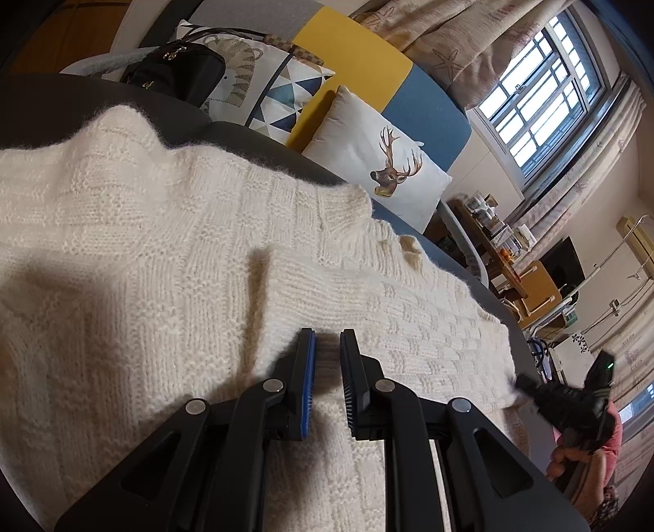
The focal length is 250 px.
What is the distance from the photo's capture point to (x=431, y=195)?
774 mm

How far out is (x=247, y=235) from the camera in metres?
0.14

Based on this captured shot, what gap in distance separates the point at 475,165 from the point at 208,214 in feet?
4.78

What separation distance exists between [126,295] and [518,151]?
1.90 metres

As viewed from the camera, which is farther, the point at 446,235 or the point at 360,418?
the point at 446,235

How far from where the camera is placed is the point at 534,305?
1.57m

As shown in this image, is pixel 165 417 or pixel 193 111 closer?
pixel 165 417

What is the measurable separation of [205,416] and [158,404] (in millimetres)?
22

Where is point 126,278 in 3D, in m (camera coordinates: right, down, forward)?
(-0.081, 0.002, 0.081)

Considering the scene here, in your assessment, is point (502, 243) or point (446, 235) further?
point (446, 235)

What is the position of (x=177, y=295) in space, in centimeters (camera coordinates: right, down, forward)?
(-6.1, 0.9, 9.3)

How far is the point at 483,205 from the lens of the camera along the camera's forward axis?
113.0 cm

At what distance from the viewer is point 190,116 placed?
0.21m

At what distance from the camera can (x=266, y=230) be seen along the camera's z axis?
0.15 meters

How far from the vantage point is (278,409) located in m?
0.07

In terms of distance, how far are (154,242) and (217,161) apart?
0.272 ft

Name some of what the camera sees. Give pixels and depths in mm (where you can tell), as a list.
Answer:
- black handbag (176, 73)
- deer-print cushion (379, 172): 677 mm
- sofa (425, 107): 696 mm
- barred window (539, 98)
- triangle-patterned cushion (285, 98): 531 mm

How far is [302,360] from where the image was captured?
0.09 metres
